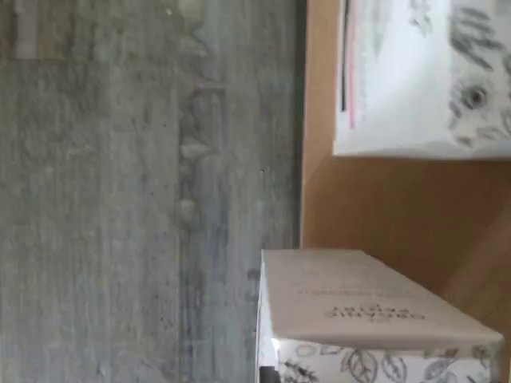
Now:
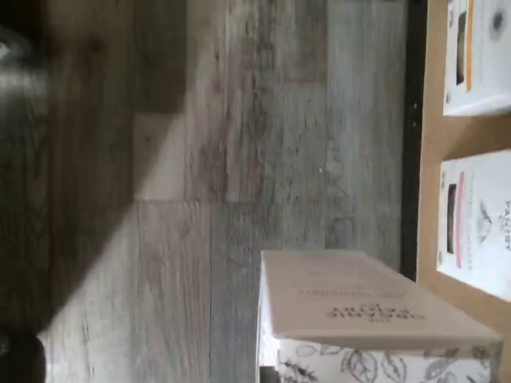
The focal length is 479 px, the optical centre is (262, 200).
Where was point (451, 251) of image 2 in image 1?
[346, 109]
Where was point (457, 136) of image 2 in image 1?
out of view
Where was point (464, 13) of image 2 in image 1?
out of view
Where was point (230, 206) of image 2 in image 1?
[25, 66]
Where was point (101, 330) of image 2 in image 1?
out of view
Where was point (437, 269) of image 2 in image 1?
[335, 154]
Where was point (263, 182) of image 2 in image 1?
[77, 29]
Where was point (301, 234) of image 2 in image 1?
[141, 114]
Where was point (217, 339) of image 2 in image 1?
[11, 276]
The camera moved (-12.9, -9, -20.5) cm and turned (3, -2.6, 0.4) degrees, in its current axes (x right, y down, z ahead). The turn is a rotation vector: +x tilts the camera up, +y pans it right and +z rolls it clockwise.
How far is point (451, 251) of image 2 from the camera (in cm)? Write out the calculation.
In image 1: (346, 109)
Lens distortion: small
With the camera's turn undone = (346, 109) rotated by (-3, 2.6, -0.4) degrees = (367, 133)
Disparity in y = 133 - 251 = -118 px
Pixels from centre = 133 - 200 = -67 px
Depth = (focal length * move down - pixels from centre * move ahead) / disparity = (479 * (-9) - (-67) * (-20.5)) / (-118) = (-4311 - 1373.5) / (-118) = -5684.5 / (-118) = 48.2 cm
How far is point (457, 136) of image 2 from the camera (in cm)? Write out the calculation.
In image 1: out of view, so can't triangulate
Depth ~ 52.9 cm
